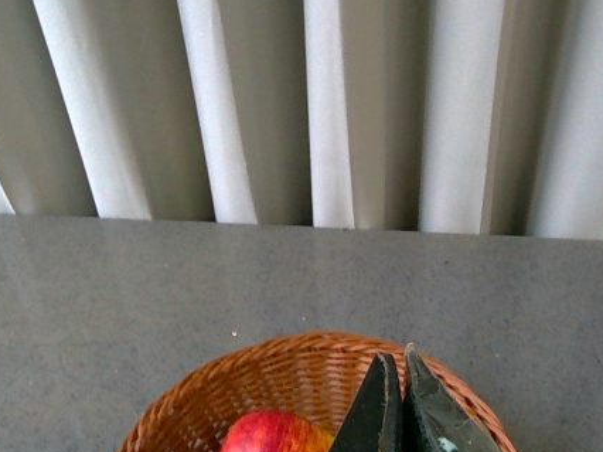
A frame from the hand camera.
Question: Distance of pixel 37,214 relative to pixel 578,189? (in metres) Reply in plain English.
Answer: Somewhere around 0.642 metres.

Question: Distance of pixel 53,143 relative to pixel 213,14? (in metres) Reply in plain English.
Answer: Somewhere around 0.281 metres.

Question: Distance of pixel 207,267 relative to pixel 152,106? (in metres) Reply in plain English.
Answer: Somewhere around 0.192 metres.

Question: Is distance camera to pixel 213,14 smaller than 0.7 metres?
Answer: yes

Question: Tell me the distance from the viewpoint to pixel 37,214. (in metres) Reply in plain English.
Answer: Maybe 0.732 metres.

Question: depth of pixel 568,333
(in metres) Reply in plain English.
Answer: That's 0.485 metres.

Question: Please tell me the depth of pixel 207,267 as seen from the camera. (in metres) Reply in plain English.
Answer: Roughly 0.612 metres.

Question: Need depth of pixel 152,106 from the camera. (in metres) Reply in plain English.
Answer: Around 0.649 metres.

